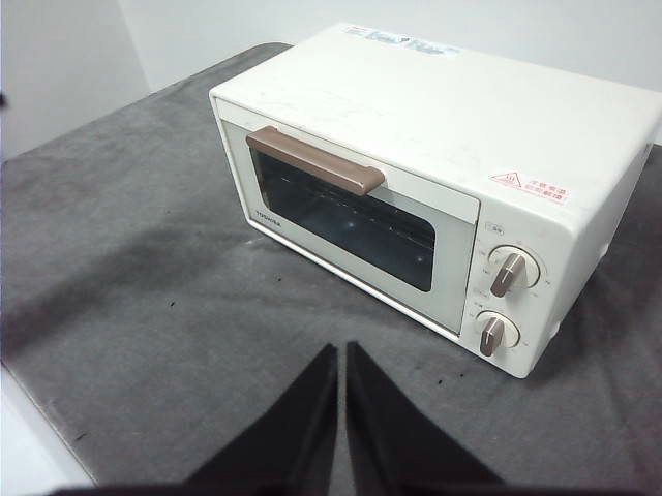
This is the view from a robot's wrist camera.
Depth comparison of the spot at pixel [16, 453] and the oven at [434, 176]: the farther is the spot at pixel [16, 453].
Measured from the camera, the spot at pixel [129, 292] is 21.4 inches away.
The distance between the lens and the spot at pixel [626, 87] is 15.6 inches.
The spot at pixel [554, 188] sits 12.2 inches from the camera.
